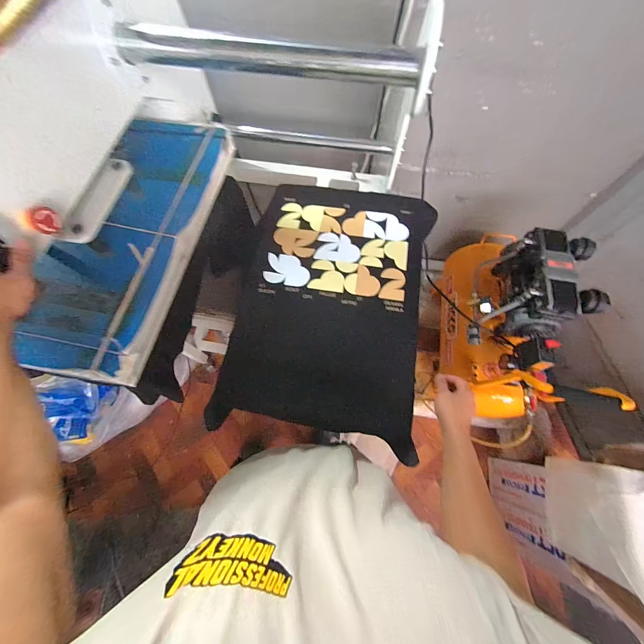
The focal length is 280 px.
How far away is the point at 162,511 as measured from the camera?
127.7 cm

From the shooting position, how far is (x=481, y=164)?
0.949m

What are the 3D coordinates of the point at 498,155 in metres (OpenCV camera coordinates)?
(0.577, -0.545, 0.907)

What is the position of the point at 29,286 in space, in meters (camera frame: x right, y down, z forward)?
(-0.402, -0.049, 0.382)

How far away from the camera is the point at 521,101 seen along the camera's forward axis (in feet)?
2.531

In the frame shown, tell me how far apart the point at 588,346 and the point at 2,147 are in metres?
1.698

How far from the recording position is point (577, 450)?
1.231 metres

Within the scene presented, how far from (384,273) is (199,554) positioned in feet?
1.857

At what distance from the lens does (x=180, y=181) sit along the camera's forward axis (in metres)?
0.580

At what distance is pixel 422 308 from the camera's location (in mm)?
1489

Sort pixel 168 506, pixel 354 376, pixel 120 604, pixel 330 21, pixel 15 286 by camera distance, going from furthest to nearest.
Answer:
pixel 168 506
pixel 330 21
pixel 354 376
pixel 15 286
pixel 120 604

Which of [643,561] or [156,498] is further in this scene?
[156,498]

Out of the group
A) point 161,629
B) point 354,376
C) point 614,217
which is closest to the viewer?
point 161,629

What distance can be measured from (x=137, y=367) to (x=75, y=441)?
2.575ft

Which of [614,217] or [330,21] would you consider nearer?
[330,21]

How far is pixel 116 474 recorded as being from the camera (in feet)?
4.235

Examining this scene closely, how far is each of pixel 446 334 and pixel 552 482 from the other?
552mm

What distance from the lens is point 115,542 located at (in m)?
1.199

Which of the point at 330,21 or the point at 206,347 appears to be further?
the point at 206,347

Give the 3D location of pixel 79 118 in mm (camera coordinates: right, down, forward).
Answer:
(-394, -330, 451)

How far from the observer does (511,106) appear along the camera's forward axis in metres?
0.788

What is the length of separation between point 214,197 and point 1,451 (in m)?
0.567

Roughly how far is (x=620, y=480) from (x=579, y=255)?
594mm
